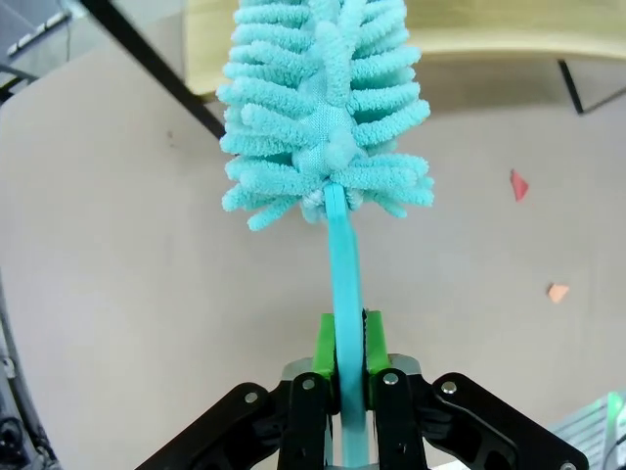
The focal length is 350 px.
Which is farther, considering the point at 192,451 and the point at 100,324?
the point at 100,324

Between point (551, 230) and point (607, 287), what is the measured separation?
12.0 centimetres

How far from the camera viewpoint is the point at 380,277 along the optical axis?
1.106 ft

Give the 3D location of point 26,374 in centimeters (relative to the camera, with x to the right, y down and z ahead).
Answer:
(-40.5, 18.9, 35.6)

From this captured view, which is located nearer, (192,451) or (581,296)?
(192,451)

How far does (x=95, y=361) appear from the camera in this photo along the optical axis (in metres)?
0.35

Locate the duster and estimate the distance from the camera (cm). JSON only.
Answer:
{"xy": [328, 108], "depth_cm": 11.7}

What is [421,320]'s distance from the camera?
0.34 m

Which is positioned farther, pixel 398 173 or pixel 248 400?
pixel 398 173

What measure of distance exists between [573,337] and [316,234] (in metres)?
0.32

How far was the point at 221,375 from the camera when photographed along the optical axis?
0.34 meters

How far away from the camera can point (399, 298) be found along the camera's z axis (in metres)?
0.34

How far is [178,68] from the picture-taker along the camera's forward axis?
34.9cm

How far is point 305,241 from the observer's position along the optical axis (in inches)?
13.41

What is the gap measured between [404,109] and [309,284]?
23.8 centimetres

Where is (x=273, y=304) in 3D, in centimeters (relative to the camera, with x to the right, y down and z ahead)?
(-4.0, 6.2, 34.2)

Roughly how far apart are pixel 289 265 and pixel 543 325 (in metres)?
0.29

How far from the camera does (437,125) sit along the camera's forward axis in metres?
0.34
